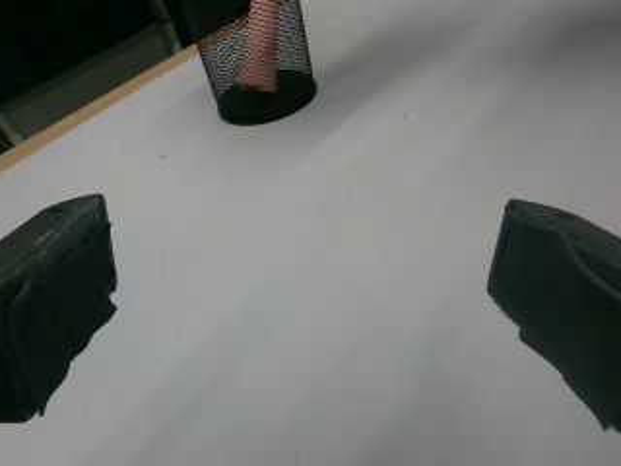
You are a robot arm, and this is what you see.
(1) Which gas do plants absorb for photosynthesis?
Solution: Carbon dioxide
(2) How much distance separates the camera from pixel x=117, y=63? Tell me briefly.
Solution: 167.0 cm or so.
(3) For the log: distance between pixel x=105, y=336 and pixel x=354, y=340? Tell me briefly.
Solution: roughly 11.9 cm
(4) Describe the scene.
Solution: Two dark, worn gripper fingers reach in from the left and right over a white surface with a light brown edge. Near the top, a black mesh container stands on the surface with a pinkish object inside. The background at the upper left is dark.
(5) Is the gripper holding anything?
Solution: No, the gripper is open with nothing between its fingers.
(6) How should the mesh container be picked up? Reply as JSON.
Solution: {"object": "black mesh container", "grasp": "close the fingers on opposite sides of the wall", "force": "gentle, to avoid denting the mesh", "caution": "keep it upright so the contents don't fall out"}
